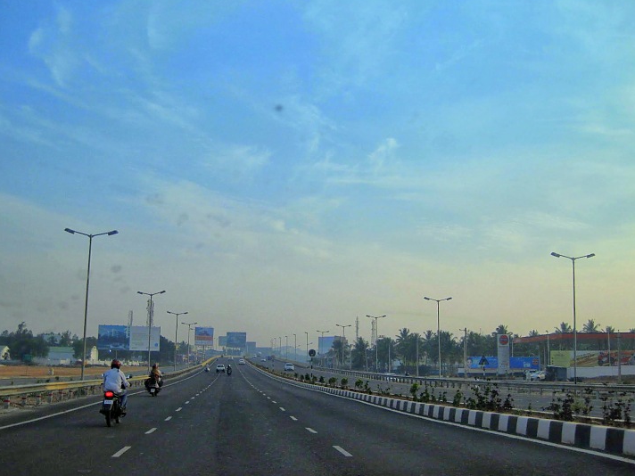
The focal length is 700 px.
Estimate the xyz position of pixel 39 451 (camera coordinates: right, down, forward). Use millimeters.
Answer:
(-5650, 4349, 14116)

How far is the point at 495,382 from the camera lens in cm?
5606

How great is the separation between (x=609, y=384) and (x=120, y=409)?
1794 inches

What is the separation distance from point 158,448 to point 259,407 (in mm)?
16989

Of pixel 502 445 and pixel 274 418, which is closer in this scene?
pixel 502 445

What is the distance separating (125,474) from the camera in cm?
1130

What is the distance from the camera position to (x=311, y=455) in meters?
14.2

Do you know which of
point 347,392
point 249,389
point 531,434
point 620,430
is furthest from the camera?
point 249,389

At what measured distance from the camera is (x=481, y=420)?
21963 millimetres

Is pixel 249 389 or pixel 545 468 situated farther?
pixel 249 389

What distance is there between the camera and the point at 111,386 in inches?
808

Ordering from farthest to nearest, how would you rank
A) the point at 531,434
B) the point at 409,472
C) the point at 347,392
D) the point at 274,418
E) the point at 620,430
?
the point at 347,392, the point at 274,418, the point at 531,434, the point at 620,430, the point at 409,472

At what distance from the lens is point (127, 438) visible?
56.9ft

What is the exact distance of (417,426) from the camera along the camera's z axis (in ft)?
70.5

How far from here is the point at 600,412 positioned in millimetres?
29344

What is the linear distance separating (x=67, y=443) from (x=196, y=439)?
3069 millimetres

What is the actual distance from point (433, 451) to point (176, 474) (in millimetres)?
5828

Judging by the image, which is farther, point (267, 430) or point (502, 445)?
point (267, 430)

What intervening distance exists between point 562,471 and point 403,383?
67.5m

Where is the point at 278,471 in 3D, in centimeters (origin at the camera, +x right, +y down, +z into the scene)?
(-66, 400, 1189)

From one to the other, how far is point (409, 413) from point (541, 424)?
11.7m

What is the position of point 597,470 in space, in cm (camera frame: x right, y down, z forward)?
(469, 389, 1171)

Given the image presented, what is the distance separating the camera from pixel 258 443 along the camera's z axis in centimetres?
1650
